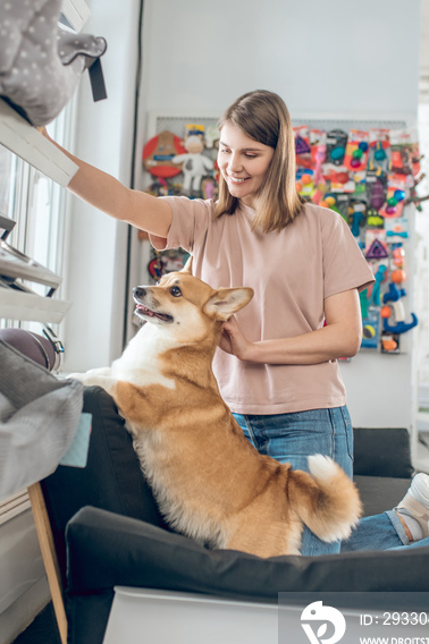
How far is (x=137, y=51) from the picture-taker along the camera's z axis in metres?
3.53

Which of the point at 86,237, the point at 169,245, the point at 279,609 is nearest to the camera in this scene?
the point at 279,609

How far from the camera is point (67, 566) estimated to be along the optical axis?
0.98 m

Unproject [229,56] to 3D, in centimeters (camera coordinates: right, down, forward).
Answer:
(10, -178, 389)

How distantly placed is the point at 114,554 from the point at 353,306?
978 mm

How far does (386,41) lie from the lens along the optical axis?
3.83m

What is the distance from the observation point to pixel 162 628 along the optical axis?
38.5 inches

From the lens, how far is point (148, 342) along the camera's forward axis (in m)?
1.53

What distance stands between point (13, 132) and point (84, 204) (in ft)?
7.61

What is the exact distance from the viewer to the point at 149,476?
1308mm

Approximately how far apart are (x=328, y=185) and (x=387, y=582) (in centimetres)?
315

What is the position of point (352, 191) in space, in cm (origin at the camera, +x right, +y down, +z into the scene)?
(90, -85, 375)

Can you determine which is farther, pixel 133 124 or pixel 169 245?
pixel 133 124

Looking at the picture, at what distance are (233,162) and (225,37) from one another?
8.82 feet

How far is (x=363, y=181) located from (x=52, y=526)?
3204 millimetres

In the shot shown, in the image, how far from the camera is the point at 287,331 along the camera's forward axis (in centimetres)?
162

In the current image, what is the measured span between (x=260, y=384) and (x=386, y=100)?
296 centimetres

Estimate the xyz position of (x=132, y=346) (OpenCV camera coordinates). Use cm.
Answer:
(-22, 7, 155)

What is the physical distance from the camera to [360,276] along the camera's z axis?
5.34ft

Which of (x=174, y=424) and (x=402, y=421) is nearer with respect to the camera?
(x=174, y=424)

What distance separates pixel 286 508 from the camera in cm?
135

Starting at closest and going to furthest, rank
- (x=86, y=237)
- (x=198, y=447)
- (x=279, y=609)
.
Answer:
(x=279, y=609), (x=198, y=447), (x=86, y=237)

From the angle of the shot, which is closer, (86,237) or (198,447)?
(198,447)
